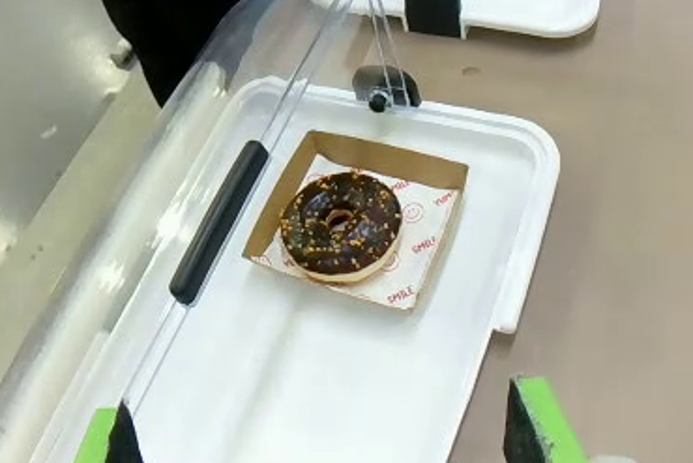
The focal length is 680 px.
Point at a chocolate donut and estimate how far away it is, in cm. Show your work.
Pixel: (339, 227)
Edges: (301, 267), (383, 185)
Size in the image = √((383 - 301)² + (267 - 185)²) = 116 px
Actual size ≈ 9.3 cm
Depth = focal length · actual size / size in the image = 680 · 9.3 / 116 = 54.5 cm
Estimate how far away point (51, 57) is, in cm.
226.7
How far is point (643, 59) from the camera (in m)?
0.567
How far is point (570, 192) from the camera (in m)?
0.515
